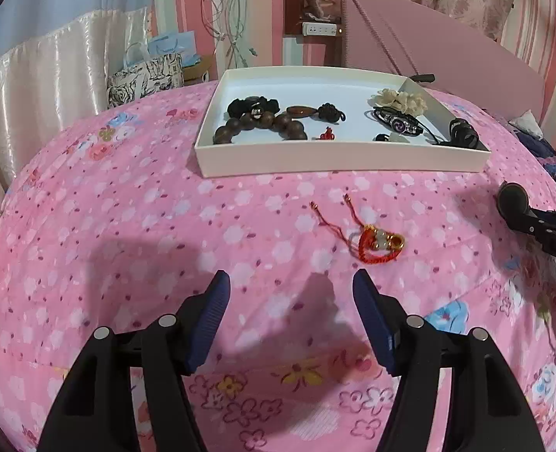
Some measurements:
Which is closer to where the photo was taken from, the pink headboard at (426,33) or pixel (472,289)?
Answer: Pixel (472,289)
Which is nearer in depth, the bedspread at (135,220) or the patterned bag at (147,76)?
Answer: The bedspread
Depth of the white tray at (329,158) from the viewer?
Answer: Around 19.9 centimeters
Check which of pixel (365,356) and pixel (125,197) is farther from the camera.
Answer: Pixel (125,197)
